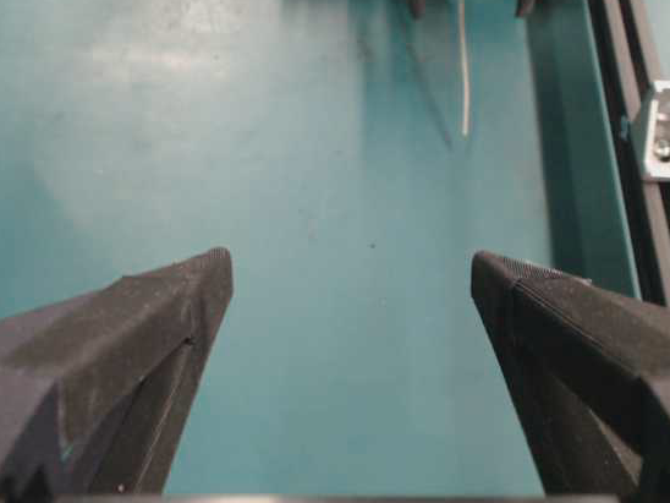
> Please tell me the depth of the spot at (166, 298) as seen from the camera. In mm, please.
133 millimetres
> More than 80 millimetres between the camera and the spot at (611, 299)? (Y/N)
Y
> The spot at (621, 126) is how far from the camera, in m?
0.323 metres
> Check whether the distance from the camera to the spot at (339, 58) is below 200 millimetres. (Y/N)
N
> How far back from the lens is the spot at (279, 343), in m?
0.295 metres
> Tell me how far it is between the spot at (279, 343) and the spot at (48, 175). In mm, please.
128 millimetres
